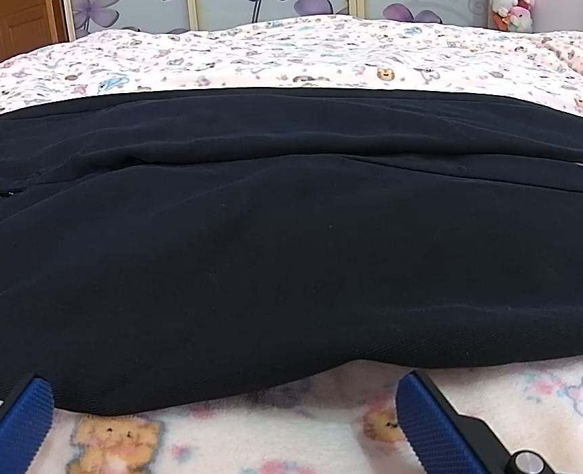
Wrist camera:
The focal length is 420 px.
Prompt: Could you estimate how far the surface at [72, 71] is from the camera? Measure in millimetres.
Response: 642 millimeters

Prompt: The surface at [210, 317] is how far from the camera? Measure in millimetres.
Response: 146 millimeters

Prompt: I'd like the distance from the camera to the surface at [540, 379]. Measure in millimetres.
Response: 124 millimeters

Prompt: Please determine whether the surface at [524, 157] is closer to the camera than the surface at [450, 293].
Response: no

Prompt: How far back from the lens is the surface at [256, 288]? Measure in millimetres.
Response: 160 millimeters

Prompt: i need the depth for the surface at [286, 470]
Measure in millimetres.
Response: 99 millimeters

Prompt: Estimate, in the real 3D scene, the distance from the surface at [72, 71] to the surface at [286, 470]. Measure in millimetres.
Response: 763 millimeters

